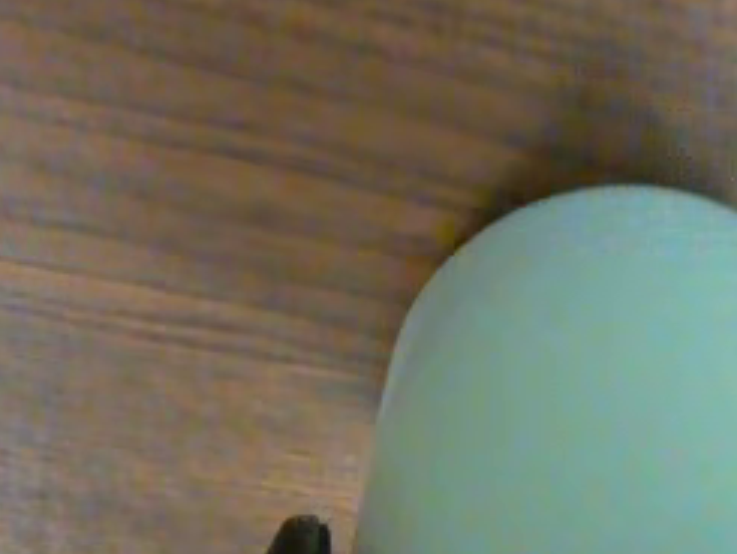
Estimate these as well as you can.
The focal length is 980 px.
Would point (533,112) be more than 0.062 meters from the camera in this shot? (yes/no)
Yes
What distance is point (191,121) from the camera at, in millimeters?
About 121 millimeters
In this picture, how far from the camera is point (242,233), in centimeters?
About 13 centimeters
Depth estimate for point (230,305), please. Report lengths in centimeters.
About 13 centimeters
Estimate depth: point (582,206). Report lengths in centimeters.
About 12 centimeters
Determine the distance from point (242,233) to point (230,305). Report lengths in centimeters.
About 1 centimeter
